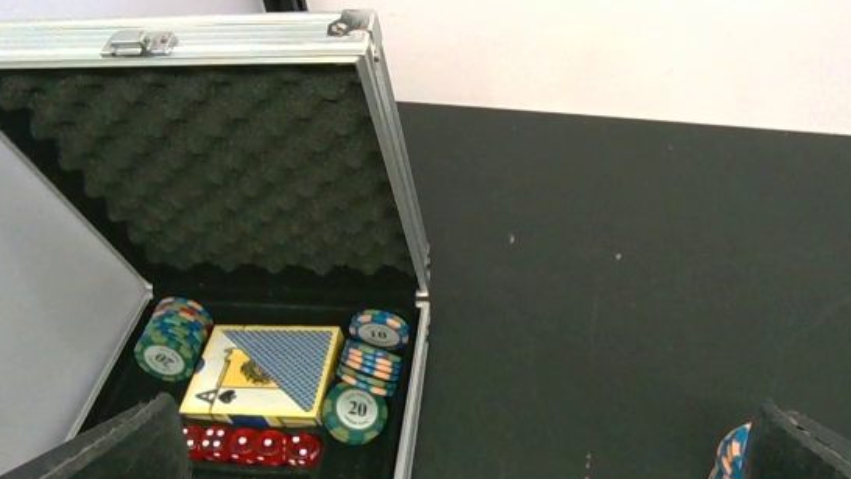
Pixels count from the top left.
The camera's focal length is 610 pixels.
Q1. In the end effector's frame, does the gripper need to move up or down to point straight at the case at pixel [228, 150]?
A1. Down.

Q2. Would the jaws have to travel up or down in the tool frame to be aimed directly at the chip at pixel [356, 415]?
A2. Down.

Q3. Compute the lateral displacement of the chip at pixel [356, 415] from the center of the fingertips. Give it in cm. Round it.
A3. 7cm left.

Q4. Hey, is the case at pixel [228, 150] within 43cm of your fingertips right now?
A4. Yes.

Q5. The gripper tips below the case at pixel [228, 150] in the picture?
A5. Yes.

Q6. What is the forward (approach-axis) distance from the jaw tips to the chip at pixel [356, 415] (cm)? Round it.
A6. 21cm.

